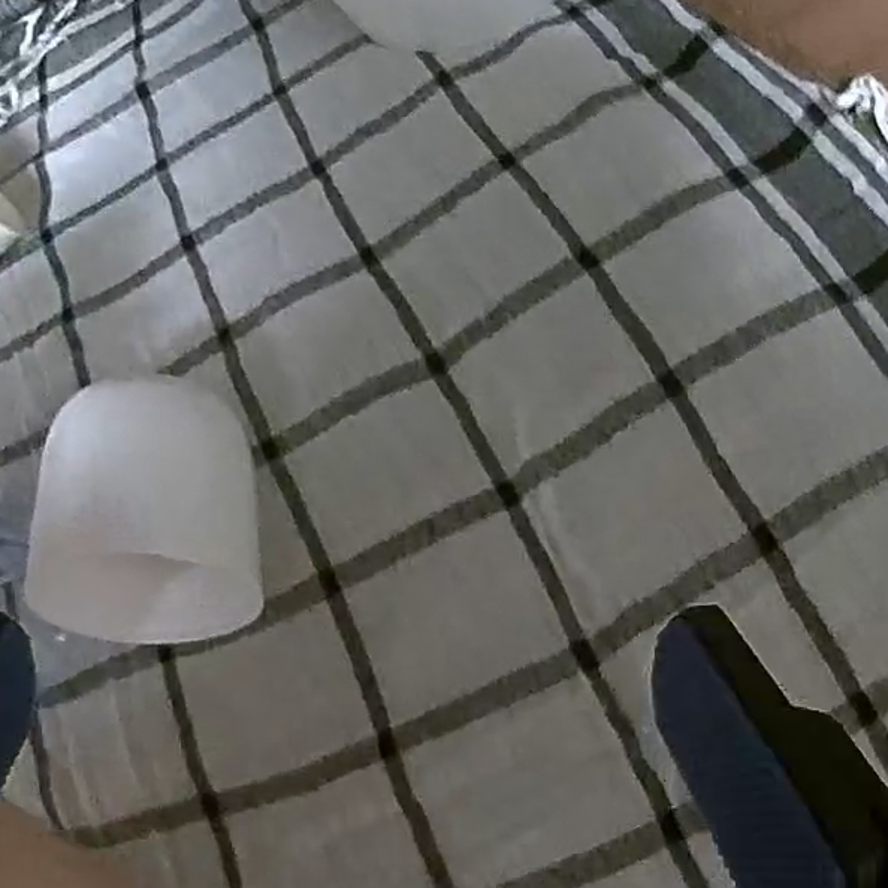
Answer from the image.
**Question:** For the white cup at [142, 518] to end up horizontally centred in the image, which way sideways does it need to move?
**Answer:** right

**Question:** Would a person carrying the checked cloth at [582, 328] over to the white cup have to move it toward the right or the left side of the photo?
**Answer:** left

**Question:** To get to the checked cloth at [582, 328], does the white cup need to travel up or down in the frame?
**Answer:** up

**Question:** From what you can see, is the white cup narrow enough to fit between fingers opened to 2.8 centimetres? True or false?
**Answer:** false

